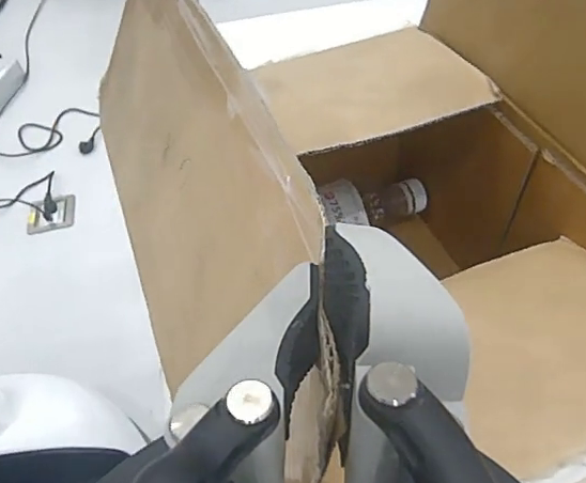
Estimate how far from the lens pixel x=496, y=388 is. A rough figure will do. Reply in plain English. It's roughly 0.22 m from the lens.
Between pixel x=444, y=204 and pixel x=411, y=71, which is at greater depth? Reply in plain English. Pixel x=444, y=204 sits farther back.
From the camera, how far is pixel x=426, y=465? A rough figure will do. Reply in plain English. I'd say 0.07 m.
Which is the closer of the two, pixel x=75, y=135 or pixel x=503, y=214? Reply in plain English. Pixel x=503, y=214, I think.
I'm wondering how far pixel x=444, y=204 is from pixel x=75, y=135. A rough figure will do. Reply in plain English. Roughly 1.39 m in a straight line.
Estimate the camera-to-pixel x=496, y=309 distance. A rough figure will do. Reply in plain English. 0.25 m, roughly.
